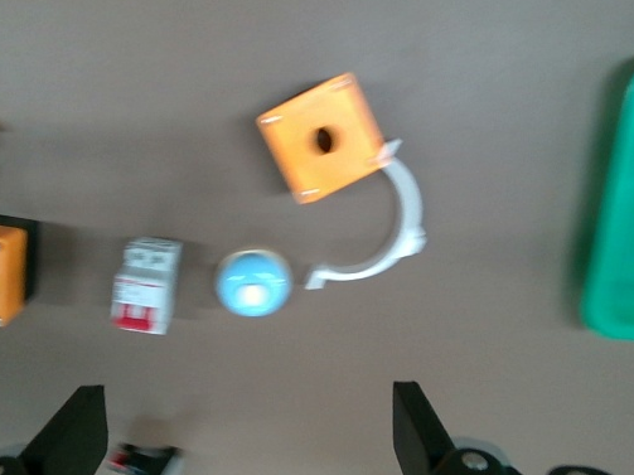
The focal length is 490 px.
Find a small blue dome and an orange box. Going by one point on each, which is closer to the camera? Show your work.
Small blue dome: at (255, 279), depth ≈ 42.6 cm
Orange box: at (324, 140), depth ≈ 38.5 cm
Compare the depths: 38.5 < 42.6
Answer: orange box
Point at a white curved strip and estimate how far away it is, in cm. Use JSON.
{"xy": [409, 238], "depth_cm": 44.6}
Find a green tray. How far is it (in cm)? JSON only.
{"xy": [633, 291], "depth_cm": 47.7}
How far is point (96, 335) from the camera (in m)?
0.477
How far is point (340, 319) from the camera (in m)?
0.478
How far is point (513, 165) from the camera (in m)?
0.446
